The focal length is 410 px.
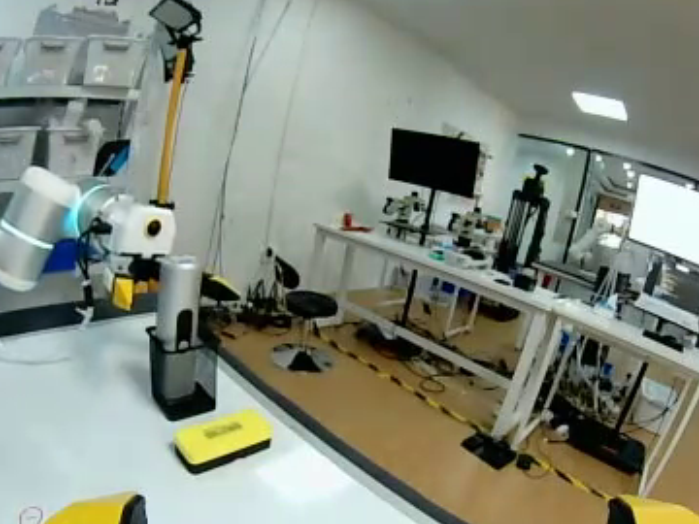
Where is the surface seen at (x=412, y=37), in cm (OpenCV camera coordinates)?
(56.8, -223.2, 357.2)

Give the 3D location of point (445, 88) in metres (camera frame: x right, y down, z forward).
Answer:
(1.002, -1.931, 4.117)

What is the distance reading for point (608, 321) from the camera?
5.090 feet

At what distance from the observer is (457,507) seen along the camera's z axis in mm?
1320

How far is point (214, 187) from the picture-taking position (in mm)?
2610

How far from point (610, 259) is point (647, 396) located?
1.025m

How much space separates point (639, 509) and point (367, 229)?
2735 mm

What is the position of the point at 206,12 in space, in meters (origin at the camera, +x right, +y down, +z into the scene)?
(-0.931, -1.648, 2.187)

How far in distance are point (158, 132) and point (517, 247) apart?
330.4 centimetres

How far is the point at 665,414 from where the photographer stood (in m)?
1.920

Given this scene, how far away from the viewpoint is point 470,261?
1975 millimetres

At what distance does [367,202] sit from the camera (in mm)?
3718

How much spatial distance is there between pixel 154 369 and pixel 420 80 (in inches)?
158.00

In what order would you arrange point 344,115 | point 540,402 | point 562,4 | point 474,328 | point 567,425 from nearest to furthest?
point 567,425
point 540,402
point 562,4
point 344,115
point 474,328

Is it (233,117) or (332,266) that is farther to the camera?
(332,266)

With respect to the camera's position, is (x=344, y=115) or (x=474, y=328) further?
(x=474, y=328)

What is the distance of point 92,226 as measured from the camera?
1.568 ft

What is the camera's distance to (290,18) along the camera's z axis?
263.3 centimetres

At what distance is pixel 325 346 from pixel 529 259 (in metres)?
2.550

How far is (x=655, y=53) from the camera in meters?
2.218

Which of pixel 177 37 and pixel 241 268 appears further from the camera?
pixel 241 268

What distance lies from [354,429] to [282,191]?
188.6 centimetres

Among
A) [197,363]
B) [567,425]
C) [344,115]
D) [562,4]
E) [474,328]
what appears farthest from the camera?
[474,328]
